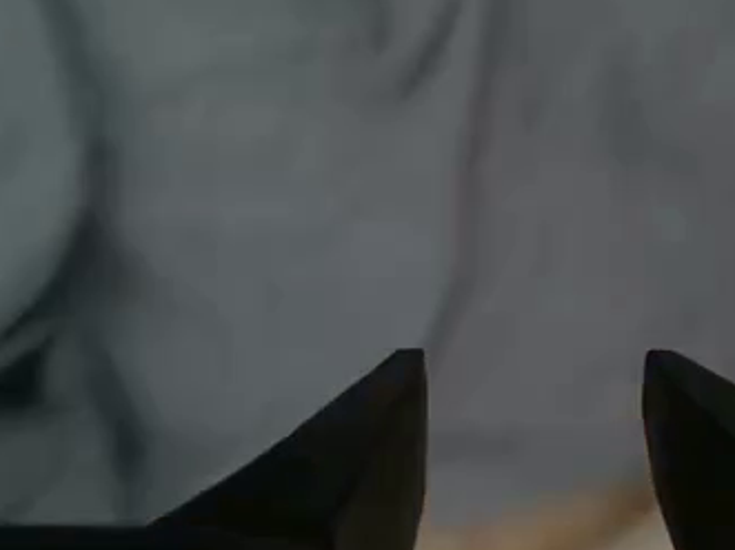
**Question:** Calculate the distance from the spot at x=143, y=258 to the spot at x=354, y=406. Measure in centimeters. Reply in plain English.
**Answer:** Measured in 3D, the distance from the spot at x=143, y=258 to the spot at x=354, y=406 is 20.4 cm.

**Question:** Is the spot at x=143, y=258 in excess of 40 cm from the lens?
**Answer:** No.

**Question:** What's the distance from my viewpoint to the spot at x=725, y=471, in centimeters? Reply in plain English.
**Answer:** The spot at x=725, y=471 lies at roughly 7.8 cm from the camera.

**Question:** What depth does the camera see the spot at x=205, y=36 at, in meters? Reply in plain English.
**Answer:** The distance between the lens and the spot at x=205, y=36 is 0.275 m.

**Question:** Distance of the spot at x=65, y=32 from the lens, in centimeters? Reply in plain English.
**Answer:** Measured from the camera, the spot at x=65, y=32 is 28.7 cm away.

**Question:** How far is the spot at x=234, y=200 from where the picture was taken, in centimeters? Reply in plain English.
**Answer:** Measured from the camera, the spot at x=234, y=200 is 26.6 cm away.

